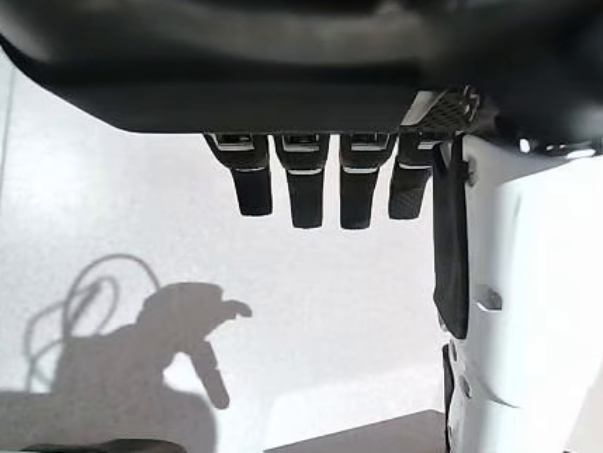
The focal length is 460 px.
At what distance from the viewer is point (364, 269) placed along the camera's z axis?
0.68 m

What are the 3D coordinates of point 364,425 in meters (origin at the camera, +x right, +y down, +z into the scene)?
(0.086, 0.271, 0.601)

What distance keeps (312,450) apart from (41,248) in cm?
39.9

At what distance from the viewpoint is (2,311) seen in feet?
1.72

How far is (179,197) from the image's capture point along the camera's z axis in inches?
24.76

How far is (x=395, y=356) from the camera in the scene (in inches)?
25.57

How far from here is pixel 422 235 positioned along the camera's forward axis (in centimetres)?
72.8

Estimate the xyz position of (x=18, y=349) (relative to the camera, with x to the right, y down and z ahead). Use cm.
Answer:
(-30.9, 13.6, 51.7)

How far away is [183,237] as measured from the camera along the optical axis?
0.61m

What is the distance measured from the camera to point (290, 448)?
55.4cm

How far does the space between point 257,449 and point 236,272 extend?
0.741 feet

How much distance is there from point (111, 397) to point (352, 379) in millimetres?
301

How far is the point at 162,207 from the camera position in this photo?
61.8 centimetres

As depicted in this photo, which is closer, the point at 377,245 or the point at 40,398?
the point at 40,398

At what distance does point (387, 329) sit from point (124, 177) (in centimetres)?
41.8

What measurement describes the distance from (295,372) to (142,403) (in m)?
0.19

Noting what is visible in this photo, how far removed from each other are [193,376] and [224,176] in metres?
0.27

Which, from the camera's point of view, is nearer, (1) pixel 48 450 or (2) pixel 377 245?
(1) pixel 48 450

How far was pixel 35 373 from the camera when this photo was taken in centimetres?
51.4

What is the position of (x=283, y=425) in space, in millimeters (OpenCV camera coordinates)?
(-23, 255, 572)
